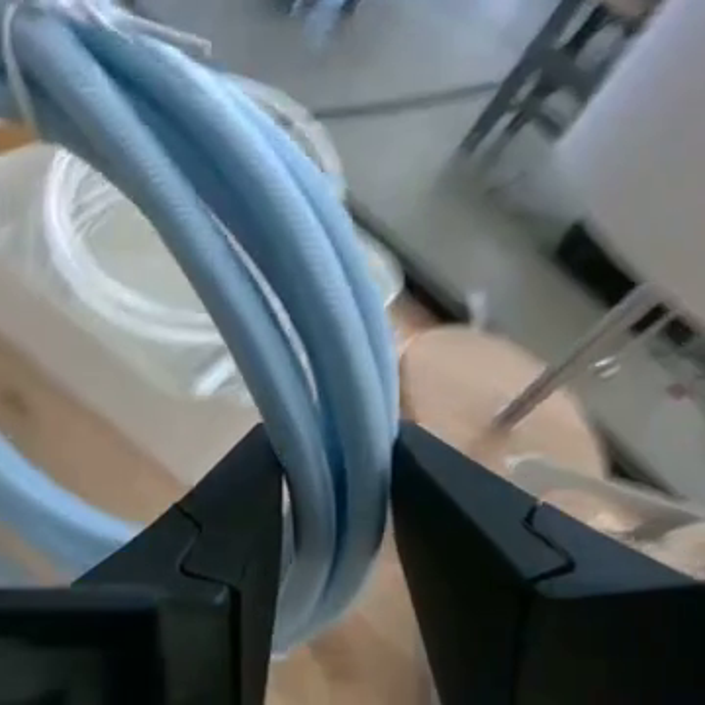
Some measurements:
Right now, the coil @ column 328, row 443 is 1.7 cm from the gripper tips.
